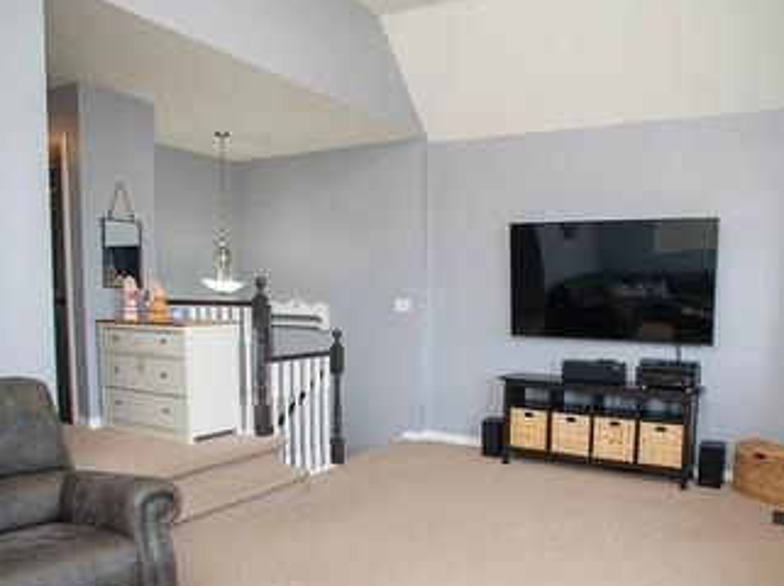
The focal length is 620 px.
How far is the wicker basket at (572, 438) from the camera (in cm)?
474.6
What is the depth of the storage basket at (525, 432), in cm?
491.0
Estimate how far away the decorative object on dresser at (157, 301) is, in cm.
432.8
